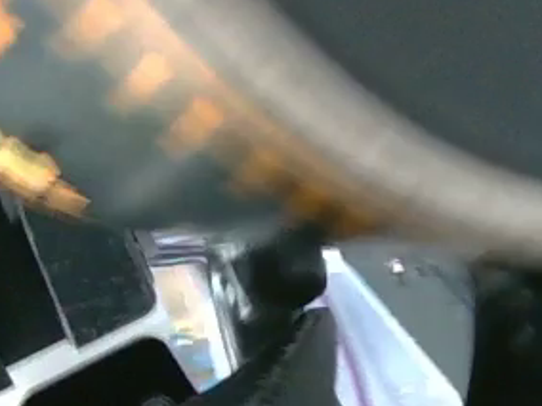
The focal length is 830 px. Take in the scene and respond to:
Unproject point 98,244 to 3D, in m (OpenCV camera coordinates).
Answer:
(-0.037, 0.009, 0.195)

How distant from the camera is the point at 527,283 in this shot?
7.8cm

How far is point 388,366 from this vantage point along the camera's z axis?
1.659ft

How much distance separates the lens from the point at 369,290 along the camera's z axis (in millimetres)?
505

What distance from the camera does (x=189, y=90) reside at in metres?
0.065

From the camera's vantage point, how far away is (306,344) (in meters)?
0.137

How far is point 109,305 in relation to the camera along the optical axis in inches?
7.92

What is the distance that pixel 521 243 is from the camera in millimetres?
70

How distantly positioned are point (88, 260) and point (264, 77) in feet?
0.460

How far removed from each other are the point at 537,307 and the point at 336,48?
0.114 feet

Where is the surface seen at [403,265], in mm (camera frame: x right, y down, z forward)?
(72, 34, 443)

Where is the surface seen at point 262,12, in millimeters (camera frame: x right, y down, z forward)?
(0, -14, 62)

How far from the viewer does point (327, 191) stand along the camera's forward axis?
67mm

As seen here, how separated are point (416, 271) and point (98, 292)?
25.9 cm

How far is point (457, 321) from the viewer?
0.397 metres
